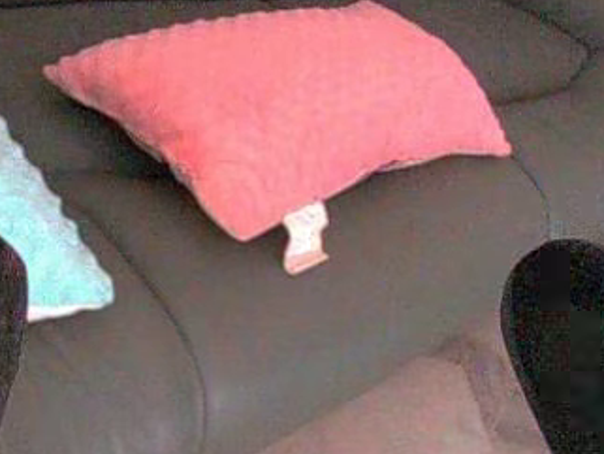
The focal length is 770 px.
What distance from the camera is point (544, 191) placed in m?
0.896

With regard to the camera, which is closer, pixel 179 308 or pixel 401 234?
pixel 179 308

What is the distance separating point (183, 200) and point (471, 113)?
344 mm

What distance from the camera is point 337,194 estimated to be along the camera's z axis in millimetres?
691

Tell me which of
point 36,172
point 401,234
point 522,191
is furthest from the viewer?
point 522,191

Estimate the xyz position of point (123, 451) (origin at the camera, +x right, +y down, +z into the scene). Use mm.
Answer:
(-112, 140, 470)

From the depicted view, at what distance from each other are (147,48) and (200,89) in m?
0.077

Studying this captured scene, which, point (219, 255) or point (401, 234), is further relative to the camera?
point (401, 234)

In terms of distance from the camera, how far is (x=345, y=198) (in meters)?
0.693

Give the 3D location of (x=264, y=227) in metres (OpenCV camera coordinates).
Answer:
(-0.029, 0.001, 0.578)

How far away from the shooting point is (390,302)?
0.671m

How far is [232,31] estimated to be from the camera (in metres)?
0.697

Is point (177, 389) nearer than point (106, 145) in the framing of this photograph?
Yes

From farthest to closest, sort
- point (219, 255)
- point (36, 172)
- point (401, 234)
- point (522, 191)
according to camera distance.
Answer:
point (522, 191)
point (401, 234)
point (219, 255)
point (36, 172)

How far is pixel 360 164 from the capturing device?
66.7 cm

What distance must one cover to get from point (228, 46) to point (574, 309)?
0.608 metres

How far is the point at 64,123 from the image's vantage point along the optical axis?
25.77 inches

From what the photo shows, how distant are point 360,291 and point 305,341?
0.078 metres

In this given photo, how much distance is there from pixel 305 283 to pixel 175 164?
138mm

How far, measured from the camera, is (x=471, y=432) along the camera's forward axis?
3.805 ft

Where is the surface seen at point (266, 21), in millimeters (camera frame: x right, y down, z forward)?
(-35, -197, 736)

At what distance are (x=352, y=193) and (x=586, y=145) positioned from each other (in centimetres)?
43.3

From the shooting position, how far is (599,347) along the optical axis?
8.5 cm
